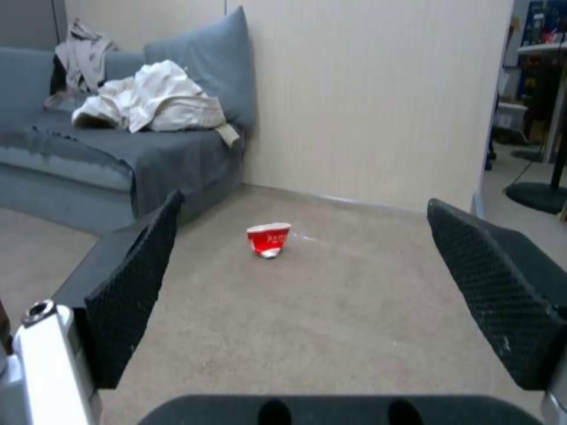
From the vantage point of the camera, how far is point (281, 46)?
4.783 ft

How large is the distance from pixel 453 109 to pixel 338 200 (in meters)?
0.603

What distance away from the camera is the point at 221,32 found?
1414 millimetres

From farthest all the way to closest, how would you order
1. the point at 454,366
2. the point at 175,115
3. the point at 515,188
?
the point at 515,188 > the point at 175,115 > the point at 454,366

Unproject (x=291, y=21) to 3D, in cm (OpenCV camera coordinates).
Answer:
(3.4, -71.6, 141.3)

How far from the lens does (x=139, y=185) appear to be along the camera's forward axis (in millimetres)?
961

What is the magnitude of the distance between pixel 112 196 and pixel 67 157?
217 mm

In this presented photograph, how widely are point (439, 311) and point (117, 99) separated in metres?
1.405

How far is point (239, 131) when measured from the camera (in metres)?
1.523

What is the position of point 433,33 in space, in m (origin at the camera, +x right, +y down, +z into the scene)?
(0.630, -0.579, 1.210)

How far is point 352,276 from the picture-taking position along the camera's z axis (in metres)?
0.944

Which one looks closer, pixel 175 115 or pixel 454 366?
pixel 454 366

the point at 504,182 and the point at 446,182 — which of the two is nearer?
the point at 446,182

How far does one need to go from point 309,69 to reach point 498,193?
122.4 cm

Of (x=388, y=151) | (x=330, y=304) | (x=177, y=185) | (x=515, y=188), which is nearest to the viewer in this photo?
(x=330, y=304)

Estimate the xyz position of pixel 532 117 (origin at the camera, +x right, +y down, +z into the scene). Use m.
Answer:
(2.492, -0.746, 2.880)

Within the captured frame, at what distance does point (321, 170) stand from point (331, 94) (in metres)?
0.293

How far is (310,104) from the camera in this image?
1.470 metres

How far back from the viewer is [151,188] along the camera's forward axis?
3.303 feet

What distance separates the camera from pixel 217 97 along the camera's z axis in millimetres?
1449

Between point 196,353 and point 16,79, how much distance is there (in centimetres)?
182.2

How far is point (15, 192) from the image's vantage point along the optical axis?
1323 millimetres

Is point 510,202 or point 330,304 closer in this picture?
point 330,304
